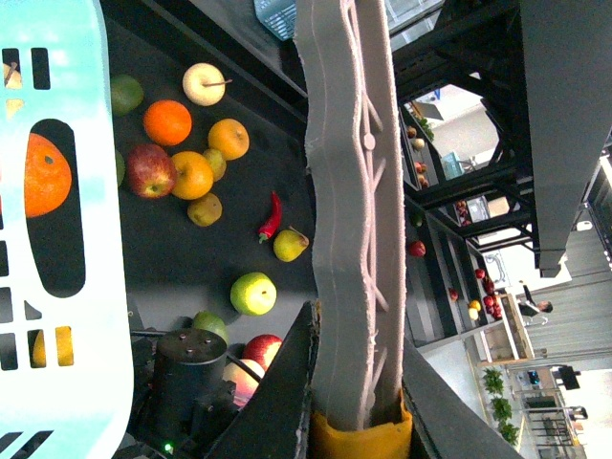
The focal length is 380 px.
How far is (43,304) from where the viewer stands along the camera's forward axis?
0.22m

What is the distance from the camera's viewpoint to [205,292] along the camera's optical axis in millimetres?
657

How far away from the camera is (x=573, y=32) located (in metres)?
0.35

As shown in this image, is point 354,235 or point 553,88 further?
point 553,88

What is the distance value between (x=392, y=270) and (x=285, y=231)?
78.9 centimetres

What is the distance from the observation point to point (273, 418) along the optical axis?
0.06 m

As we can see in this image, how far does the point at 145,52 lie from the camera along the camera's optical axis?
693 mm

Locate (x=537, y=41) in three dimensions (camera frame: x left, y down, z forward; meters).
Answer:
(-0.222, -0.183, 0.361)

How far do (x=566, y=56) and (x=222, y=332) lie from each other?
56.9cm

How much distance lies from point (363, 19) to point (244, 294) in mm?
641

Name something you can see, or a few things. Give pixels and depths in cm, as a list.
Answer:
- basket handle (346, 172): 6.5 cm

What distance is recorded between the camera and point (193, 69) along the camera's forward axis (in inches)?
28.58

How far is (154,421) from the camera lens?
285 millimetres

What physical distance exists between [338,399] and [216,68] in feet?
2.60

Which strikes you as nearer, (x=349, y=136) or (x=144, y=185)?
(x=349, y=136)

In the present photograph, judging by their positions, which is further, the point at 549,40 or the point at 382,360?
the point at 549,40

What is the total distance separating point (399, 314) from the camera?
67mm

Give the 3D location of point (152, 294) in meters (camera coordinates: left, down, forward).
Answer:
(0.228, 0.090, 0.566)
